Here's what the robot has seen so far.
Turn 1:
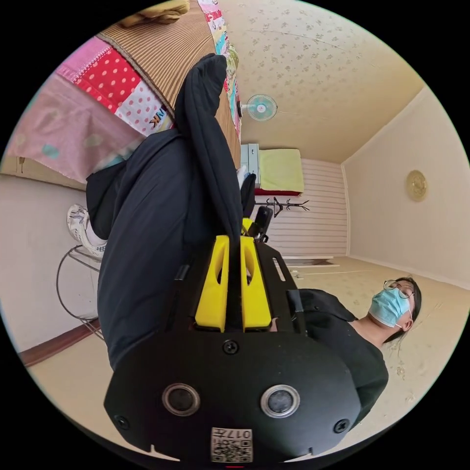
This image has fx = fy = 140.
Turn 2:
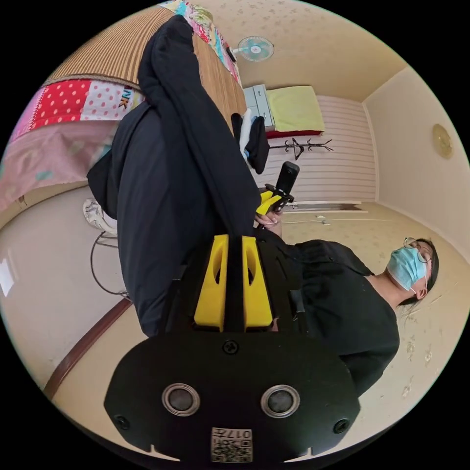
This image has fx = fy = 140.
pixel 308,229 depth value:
1.29 metres
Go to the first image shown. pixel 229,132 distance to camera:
0.89 metres
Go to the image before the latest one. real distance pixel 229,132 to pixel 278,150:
2.07 metres
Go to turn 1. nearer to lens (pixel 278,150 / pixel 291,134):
pixel 291,134
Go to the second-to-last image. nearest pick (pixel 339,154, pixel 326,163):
pixel 339,154
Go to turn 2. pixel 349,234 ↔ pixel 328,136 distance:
2.21 metres
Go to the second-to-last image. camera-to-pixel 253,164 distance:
2.39 metres
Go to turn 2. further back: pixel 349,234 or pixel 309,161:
pixel 309,161
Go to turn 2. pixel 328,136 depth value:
1.85 metres
